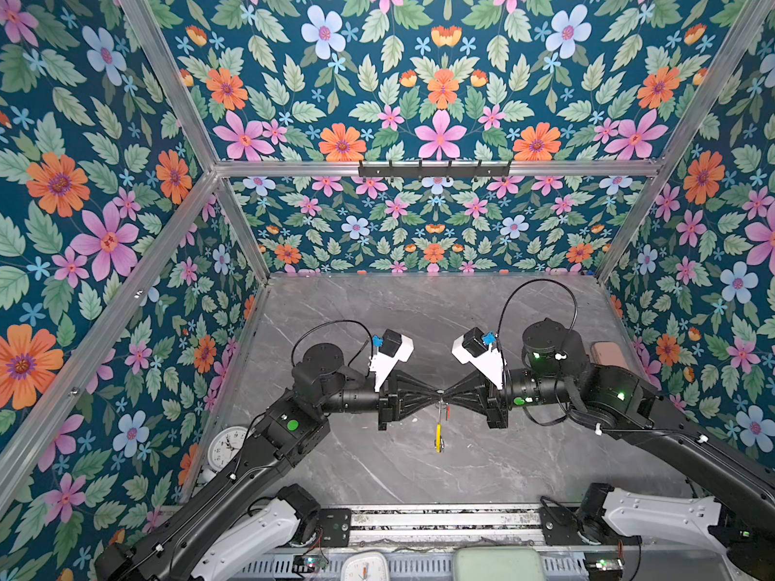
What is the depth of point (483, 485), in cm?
81.3
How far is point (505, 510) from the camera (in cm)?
78.8
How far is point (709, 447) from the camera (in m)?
0.416
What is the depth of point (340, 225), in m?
1.120
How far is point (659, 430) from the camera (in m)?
0.428
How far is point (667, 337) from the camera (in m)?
0.964
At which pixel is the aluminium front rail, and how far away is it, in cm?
(521, 515), 77.2 cm
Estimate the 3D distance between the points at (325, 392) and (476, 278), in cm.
82.2
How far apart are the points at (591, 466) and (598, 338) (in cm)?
38.9
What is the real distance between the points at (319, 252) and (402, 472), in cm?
73.8
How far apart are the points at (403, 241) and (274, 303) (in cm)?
47.3
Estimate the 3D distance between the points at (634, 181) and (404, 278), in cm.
73.8
